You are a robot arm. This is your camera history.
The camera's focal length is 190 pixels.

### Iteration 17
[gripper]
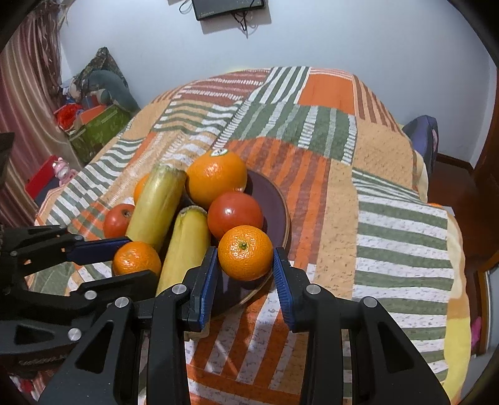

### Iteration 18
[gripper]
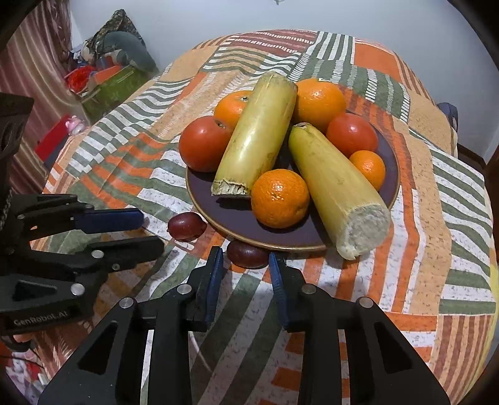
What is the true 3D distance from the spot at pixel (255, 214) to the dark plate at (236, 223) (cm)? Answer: 1.5
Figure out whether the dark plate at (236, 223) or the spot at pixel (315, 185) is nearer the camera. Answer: spot at pixel (315, 185)
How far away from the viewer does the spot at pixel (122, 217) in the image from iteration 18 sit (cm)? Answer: 12.8
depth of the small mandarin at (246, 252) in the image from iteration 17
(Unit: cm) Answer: 10.3
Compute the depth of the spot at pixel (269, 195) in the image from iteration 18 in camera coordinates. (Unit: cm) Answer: 11.0
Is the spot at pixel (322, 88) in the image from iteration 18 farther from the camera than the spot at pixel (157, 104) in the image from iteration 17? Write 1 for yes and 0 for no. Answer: 0
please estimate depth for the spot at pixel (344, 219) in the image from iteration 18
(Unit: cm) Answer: 7.3
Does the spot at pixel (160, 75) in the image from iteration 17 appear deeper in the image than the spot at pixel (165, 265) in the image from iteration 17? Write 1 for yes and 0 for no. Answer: 1
